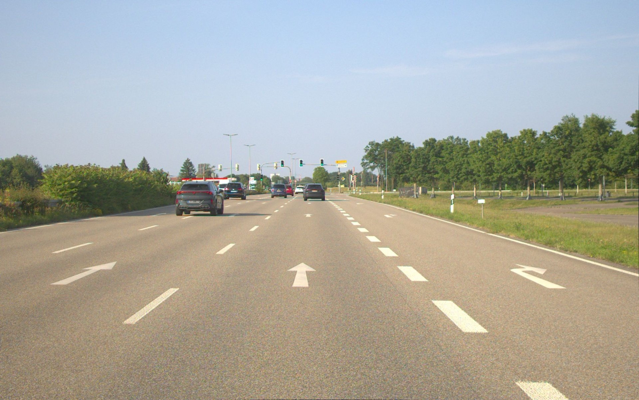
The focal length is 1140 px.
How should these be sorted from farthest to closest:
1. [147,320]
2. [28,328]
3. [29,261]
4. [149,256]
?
[149,256], [29,261], [147,320], [28,328]

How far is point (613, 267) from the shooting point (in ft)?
68.4

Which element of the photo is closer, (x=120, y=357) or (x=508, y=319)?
(x=120, y=357)

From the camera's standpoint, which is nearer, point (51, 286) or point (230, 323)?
point (230, 323)

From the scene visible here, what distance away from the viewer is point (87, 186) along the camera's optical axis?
50285 mm

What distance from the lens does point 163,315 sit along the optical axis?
13.0 meters

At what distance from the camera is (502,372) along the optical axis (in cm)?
932

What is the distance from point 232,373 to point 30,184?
34.7 m

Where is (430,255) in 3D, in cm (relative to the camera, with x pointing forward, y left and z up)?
(2416, -241, -125)

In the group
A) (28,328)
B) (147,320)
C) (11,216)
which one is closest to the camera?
(28,328)

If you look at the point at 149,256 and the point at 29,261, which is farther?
the point at 149,256

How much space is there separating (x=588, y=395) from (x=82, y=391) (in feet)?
12.1

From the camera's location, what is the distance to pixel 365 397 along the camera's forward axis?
8227mm

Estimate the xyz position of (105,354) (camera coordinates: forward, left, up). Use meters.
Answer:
(10.11, 1.88, -1.39)

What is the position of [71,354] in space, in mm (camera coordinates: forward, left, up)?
(10062, 2173, -1390)

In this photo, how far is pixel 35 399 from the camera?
8.01 m

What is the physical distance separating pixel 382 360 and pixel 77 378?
8.59ft

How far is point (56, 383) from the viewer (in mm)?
8598

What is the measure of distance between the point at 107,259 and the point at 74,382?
13.6 metres

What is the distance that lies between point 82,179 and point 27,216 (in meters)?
11.0

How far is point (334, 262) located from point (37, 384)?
526 inches

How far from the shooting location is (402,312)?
13456 mm

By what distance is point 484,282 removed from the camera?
58.2ft
